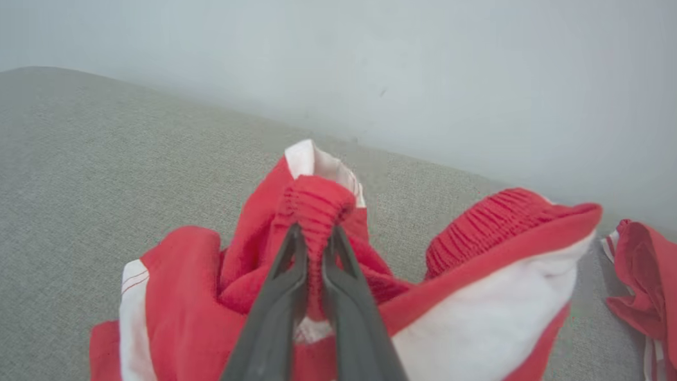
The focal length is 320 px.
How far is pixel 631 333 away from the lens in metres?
0.20

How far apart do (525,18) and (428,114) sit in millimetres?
146

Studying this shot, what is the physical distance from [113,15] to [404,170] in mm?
575

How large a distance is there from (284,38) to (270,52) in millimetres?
33

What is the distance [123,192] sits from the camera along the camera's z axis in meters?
0.25

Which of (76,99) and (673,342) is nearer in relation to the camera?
(673,342)

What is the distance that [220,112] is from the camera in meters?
0.38

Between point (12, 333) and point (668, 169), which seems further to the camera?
point (668, 169)

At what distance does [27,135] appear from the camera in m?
0.31

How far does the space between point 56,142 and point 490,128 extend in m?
0.50

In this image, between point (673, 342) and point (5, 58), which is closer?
point (673, 342)

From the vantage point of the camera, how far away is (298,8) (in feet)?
1.41

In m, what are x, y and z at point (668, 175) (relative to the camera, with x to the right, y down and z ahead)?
(0.404, -0.020, 0.381)

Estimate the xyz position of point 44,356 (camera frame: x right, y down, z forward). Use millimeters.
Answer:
(-168, 94, 157)

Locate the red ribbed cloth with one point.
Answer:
(314, 214)

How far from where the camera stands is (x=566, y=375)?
0.17m

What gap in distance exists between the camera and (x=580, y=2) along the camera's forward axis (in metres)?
0.33

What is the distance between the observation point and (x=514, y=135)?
1.393 ft
